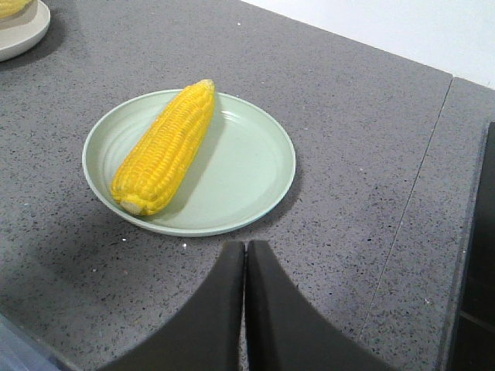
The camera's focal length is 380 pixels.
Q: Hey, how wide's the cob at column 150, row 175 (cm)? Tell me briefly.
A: I'd put it at 4.8cm.
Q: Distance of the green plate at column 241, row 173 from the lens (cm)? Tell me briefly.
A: Its depth is about 37.2cm.
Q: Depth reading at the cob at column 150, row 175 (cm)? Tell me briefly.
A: Approximately 30.6cm.
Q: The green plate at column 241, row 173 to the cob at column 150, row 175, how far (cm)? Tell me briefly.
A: approx 9.7cm
